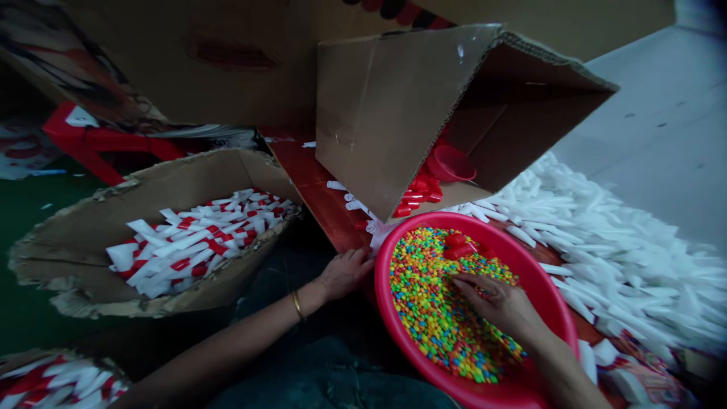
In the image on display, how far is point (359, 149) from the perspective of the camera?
0.995 ft

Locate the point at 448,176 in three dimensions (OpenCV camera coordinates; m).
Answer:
(0.253, -0.101, 0.484)

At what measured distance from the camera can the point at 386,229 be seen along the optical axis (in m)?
0.371

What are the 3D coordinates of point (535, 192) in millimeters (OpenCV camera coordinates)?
(636, -56, 627)

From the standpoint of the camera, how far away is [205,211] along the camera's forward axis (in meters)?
0.626

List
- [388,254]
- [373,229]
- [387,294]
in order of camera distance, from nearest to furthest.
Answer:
[387,294], [388,254], [373,229]

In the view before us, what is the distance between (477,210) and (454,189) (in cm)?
18.7

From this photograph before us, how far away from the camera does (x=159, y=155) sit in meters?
0.750

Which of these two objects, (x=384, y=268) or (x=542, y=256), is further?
(x=542, y=256)

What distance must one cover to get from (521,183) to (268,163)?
3.064 ft

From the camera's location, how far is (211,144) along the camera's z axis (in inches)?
45.02

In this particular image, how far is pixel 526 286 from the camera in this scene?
1.111 ft

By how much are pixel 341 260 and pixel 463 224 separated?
0.274m

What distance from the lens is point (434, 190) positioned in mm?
396

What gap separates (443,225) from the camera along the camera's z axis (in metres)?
0.397

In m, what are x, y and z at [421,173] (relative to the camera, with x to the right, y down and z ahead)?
(0.166, -0.102, 0.446)

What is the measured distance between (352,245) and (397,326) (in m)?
0.194

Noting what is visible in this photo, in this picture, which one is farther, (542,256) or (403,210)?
(542,256)

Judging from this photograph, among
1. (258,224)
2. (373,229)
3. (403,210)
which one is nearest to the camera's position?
(403,210)

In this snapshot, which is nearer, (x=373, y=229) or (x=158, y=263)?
(x=373, y=229)

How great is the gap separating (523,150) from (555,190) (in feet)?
1.370

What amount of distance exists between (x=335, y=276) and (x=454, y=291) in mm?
212

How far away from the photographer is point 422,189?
0.374 meters
